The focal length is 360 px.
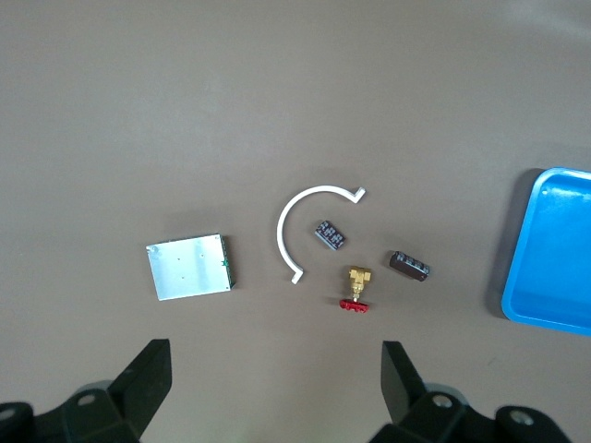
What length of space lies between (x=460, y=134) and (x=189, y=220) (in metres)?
0.486

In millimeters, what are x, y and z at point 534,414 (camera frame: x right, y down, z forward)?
(63, 51, 95)

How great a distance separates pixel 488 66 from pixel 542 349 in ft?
1.649

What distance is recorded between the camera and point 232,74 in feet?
1.958

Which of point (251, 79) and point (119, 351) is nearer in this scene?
point (251, 79)

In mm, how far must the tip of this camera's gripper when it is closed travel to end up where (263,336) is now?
517

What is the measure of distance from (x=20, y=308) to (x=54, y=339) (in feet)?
0.275

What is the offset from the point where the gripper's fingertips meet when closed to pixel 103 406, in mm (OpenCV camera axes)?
(-45, -10, -63)

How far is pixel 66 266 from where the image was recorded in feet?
2.152

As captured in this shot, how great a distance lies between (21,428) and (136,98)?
61.6 cm

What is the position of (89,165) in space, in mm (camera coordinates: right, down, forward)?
(-370, -106, 628)

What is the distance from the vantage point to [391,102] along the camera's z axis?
0.592 m

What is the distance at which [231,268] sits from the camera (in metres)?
0.643

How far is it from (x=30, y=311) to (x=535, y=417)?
0.819 m

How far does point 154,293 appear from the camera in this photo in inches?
25.84

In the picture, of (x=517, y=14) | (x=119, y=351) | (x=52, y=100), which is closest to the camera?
(x=517, y=14)

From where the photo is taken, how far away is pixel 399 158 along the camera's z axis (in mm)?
604

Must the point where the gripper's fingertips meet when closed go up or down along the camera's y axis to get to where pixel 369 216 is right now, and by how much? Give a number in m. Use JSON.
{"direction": "up", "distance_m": 0.078}

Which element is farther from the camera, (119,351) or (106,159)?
(119,351)

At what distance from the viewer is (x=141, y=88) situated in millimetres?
606

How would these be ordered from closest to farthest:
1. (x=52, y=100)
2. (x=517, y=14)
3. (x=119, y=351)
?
(x=517, y=14) < (x=52, y=100) < (x=119, y=351)

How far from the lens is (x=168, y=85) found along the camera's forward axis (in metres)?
0.604

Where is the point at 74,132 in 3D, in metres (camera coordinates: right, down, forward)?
(-0.393, -0.163, 0.621)

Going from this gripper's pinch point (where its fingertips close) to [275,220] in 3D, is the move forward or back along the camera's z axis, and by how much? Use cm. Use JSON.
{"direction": "forward", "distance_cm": 46.4}

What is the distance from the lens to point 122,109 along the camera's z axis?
2.010 feet

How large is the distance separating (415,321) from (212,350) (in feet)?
1.231
